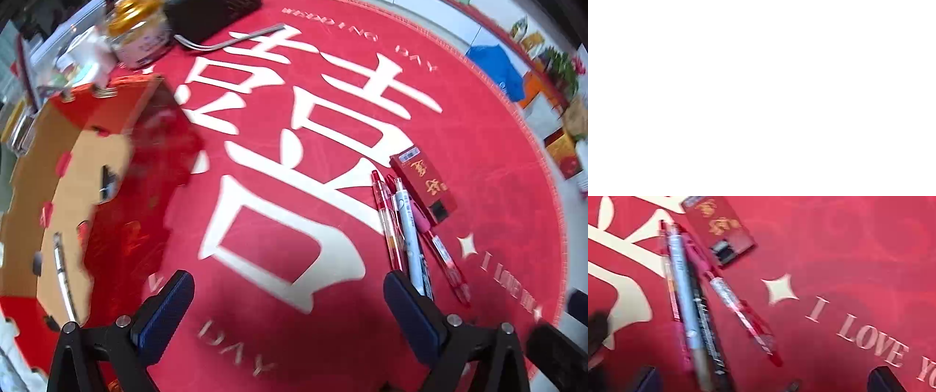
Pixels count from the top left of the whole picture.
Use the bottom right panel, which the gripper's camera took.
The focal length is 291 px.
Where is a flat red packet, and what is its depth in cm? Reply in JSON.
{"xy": [718, 223], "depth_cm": 22.3}
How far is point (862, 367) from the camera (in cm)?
20.6
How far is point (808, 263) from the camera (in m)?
0.222
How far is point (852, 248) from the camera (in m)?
0.221
